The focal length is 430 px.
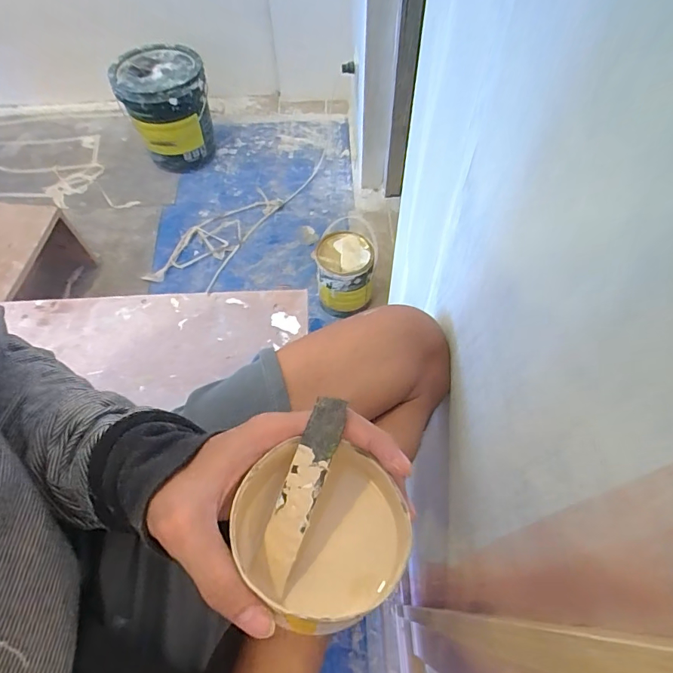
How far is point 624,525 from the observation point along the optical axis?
7.46 inches

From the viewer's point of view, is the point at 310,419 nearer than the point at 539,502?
Yes

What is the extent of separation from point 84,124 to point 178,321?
60.46 inches

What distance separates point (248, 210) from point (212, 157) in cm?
26.9

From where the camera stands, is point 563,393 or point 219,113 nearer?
point 563,393

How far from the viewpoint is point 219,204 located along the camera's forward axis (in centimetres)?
150.6

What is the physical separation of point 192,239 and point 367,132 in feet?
2.247

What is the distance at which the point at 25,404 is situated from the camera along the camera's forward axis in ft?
0.932

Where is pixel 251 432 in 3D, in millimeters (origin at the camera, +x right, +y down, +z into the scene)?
(-46, 52, 237)

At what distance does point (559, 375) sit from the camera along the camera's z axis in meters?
0.239

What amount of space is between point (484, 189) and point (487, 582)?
1.107ft

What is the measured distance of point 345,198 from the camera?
1.549 m

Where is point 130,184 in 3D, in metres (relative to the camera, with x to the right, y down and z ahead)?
(-0.730, -0.538, 1.539)

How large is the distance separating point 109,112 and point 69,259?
67.3 centimetres

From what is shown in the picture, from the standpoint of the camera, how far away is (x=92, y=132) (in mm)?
1675

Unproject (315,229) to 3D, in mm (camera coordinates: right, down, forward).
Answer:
(-72, -369, 1505)

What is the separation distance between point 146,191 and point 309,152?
23.84 inches

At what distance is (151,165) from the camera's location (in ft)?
5.159

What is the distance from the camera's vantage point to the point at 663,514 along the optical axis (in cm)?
16.6

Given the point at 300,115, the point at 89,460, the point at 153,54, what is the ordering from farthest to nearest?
1. the point at 300,115
2. the point at 153,54
3. the point at 89,460

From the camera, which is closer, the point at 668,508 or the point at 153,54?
the point at 668,508

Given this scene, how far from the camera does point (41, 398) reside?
0.289 meters

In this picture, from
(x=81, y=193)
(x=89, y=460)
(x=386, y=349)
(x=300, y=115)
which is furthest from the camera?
(x=300, y=115)
